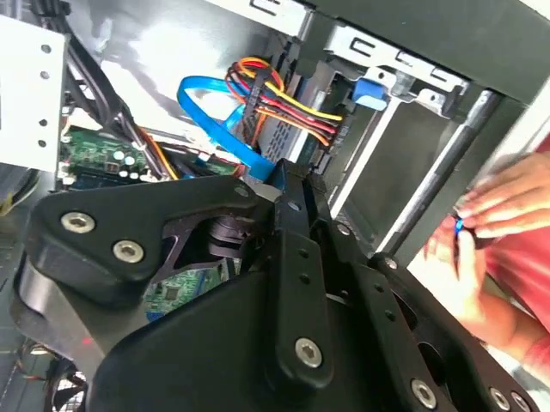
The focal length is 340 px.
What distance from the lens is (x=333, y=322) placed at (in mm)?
83

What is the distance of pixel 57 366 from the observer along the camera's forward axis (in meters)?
0.34

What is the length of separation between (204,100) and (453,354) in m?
0.28

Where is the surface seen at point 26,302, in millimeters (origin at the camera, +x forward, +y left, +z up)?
(70, 51, -20)

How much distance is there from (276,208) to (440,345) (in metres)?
0.06

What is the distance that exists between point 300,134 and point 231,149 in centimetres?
4.8

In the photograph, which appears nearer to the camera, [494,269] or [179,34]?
[179,34]

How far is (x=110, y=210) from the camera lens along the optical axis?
76 millimetres

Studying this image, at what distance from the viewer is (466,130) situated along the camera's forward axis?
18.7 cm

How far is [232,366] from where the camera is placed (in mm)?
62

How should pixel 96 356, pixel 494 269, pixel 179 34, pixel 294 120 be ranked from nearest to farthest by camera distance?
1. pixel 96 356
2. pixel 294 120
3. pixel 179 34
4. pixel 494 269

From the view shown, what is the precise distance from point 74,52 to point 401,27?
0.491 feet

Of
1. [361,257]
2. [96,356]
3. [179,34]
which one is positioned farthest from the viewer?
[179,34]

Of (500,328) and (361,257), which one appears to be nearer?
(361,257)

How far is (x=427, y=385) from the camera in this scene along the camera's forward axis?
0.221 feet

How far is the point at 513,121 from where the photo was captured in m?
0.18

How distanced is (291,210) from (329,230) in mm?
16

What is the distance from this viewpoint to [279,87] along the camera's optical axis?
224 millimetres

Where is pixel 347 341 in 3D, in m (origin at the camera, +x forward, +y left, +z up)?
(0.079, -0.017, -0.032)

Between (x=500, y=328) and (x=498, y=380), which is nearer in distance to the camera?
(x=498, y=380)

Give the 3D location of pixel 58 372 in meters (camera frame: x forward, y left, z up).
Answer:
(0.334, 0.212, -0.167)

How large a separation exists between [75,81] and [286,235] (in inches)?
6.34

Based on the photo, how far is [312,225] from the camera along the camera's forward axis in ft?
0.43
